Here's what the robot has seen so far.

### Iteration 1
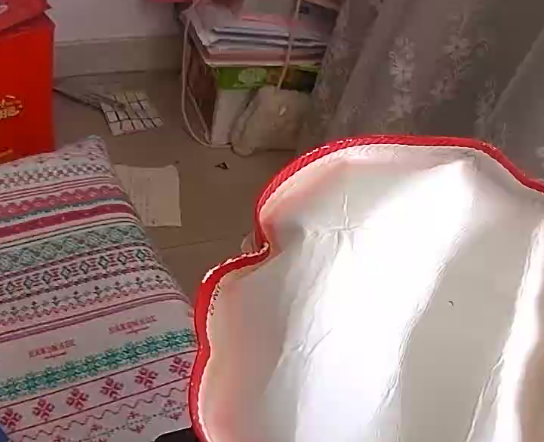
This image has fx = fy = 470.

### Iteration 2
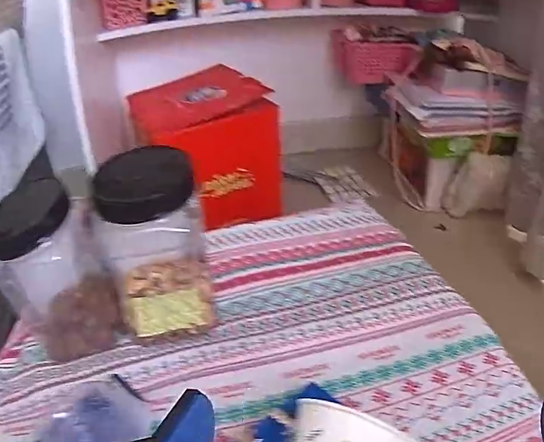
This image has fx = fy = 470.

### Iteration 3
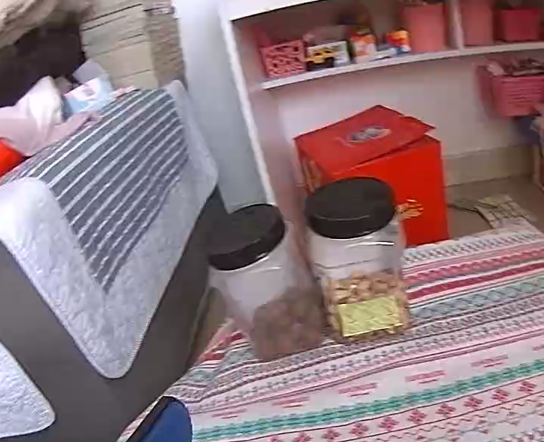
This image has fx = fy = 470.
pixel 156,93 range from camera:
101 centimetres
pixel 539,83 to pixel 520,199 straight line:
35 centimetres
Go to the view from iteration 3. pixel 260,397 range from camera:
50 centimetres
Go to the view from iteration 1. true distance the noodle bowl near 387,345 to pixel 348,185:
4 centimetres
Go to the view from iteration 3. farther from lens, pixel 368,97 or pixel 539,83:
pixel 368,97
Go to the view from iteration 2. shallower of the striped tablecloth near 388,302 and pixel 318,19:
the striped tablecloth near 388,302
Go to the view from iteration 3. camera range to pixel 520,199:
121 centimetres
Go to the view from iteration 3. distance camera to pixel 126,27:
98 centimetres
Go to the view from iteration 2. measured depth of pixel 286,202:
117 centimetres
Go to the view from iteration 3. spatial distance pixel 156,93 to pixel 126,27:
18 centimetres
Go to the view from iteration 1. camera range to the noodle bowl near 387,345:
9 centimetres
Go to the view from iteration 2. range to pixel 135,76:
117 centimetres
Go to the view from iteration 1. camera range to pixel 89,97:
109 centimetres
